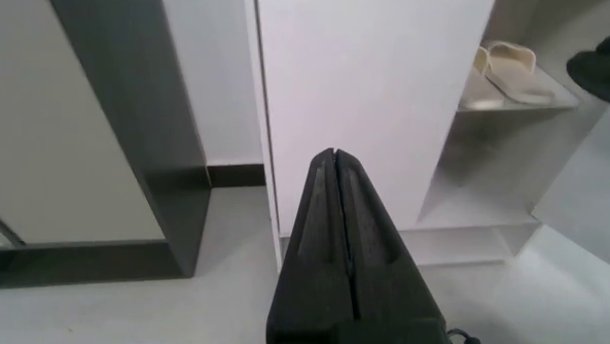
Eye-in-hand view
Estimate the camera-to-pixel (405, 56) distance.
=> 38.0 cm
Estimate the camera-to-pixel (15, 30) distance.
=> 33.6 cm
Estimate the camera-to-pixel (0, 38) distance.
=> 34.1 cm
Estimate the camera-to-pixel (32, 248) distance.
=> 58.9 cm
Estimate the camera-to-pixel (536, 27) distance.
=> 61.1 cm
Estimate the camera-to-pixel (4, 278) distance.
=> 66.9 cm
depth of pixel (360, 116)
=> 43.2 cm
